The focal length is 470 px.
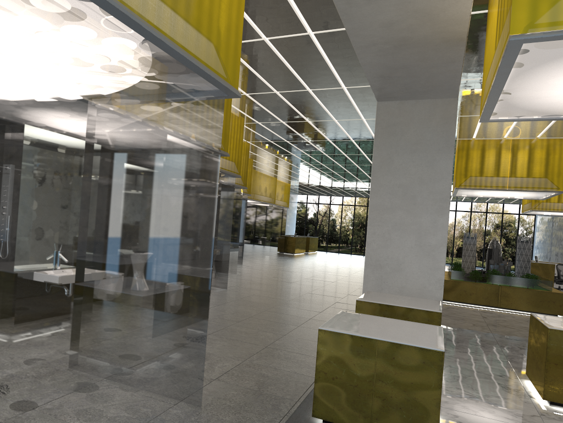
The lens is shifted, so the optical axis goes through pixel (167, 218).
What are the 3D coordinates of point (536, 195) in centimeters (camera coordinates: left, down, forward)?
(-1331, -84, 1690)

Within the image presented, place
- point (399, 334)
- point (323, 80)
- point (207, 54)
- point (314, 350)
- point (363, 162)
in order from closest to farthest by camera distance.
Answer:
point (207, 54) → point (399, 334) → point (314, 350) → point (323, 80) → point (363, 162)

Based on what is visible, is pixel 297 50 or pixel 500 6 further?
pixel 297 50

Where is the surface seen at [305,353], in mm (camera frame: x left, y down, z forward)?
(-2555, 2489, 8687)

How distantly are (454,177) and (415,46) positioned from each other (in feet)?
43.8

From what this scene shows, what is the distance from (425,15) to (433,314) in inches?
178

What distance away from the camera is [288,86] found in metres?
12.0

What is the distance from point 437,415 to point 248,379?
267cm

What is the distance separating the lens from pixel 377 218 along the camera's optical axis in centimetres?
1081

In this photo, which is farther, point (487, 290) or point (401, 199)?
point (487, 290)

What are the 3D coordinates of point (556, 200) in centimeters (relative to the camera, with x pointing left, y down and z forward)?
(-1980, -94, 2390)

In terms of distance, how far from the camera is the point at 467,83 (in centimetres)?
1074

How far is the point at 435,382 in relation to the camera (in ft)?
16.1

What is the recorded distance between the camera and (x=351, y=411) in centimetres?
532

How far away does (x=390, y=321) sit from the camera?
247 inches

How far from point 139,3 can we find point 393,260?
355 inches

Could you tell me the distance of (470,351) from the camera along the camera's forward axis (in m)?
9.85

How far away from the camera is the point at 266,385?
679cm

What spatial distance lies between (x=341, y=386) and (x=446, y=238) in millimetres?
6401

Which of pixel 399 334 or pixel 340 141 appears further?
pixel 340 141

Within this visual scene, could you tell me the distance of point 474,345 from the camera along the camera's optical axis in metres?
10.5

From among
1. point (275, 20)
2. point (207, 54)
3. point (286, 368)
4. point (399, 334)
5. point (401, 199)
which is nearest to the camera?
point (207, 54)

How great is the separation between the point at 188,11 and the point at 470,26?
5999mm
